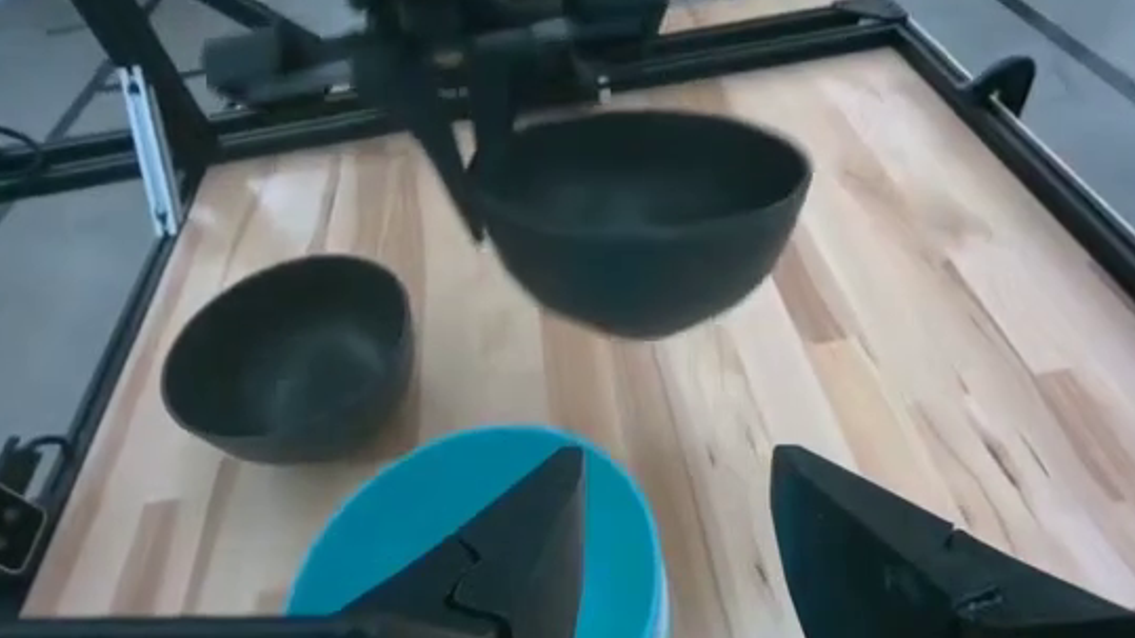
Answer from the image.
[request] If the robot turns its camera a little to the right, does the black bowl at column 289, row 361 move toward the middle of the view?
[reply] No.
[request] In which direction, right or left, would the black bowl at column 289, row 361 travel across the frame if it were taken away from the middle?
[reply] Left.
